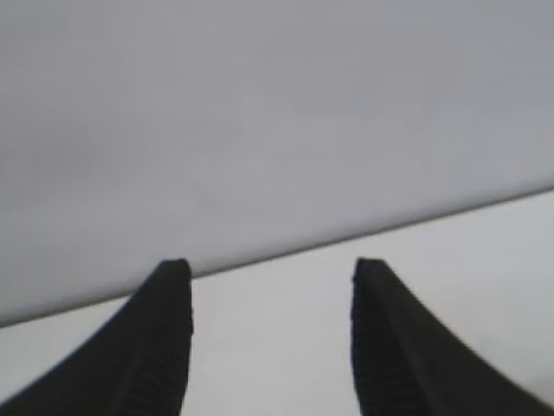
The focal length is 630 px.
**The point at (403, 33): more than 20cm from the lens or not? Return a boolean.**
True

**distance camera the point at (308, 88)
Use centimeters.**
29.7cm

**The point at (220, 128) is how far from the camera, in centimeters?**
30.2cm

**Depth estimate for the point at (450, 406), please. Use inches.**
3.0in

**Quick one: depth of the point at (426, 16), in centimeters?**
27.6cm

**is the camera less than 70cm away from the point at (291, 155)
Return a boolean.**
True

